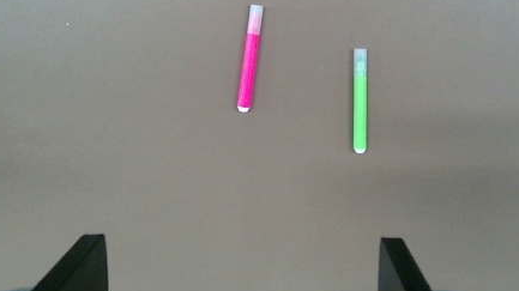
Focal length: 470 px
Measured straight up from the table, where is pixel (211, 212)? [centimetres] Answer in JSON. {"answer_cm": 0.0}
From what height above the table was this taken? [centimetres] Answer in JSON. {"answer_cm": 57.8}
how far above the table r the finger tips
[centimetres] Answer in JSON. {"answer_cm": 42.3}
